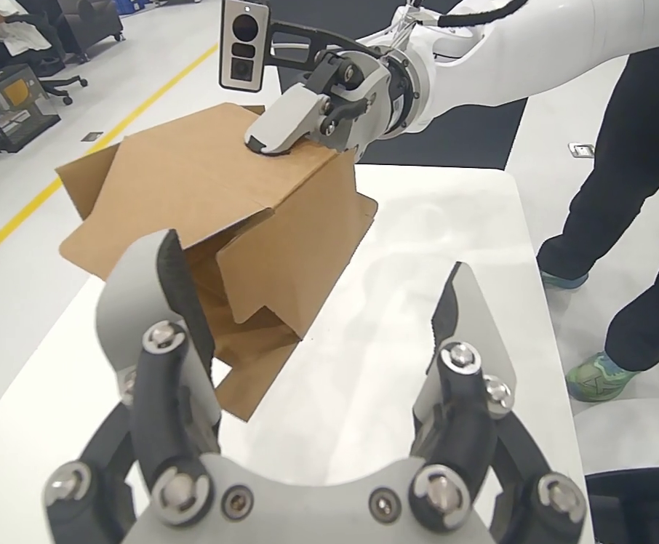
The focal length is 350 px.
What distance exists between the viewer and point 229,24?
248 mm

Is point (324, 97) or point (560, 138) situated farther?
point (560, 138)

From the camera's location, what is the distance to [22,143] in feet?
7.124

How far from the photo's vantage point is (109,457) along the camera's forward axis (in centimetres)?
7.4

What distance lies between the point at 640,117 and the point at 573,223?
39.0cm

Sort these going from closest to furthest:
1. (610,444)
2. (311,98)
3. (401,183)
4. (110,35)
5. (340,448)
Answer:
1. (311,98)
2. (340,448)
3. (401,183)
4. (610,444)
5. (110,35)

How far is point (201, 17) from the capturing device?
396.5 centimetres

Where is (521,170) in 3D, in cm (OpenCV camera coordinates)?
(90.6, -47.9, 165.1)

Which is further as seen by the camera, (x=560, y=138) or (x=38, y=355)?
(x=560, y=138)

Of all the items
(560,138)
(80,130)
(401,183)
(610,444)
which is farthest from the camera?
(80,130)

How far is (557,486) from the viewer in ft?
0.236

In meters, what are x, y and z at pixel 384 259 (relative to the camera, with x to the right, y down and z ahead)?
(0.072, -0.017, 0.462)

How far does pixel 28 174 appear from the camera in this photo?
1930 millimetres

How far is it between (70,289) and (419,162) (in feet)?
4.681

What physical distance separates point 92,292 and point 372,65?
0.459 m

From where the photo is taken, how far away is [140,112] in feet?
7.727

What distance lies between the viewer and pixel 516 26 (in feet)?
0.895

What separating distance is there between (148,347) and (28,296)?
1.708 metres

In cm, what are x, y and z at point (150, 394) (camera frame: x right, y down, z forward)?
(-3.9, 2.7, 7.3)

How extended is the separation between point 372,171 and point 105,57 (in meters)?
4.193

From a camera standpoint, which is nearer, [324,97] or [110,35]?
[324,97]

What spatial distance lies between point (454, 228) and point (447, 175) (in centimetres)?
11.8

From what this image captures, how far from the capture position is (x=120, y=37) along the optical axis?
3.635 m
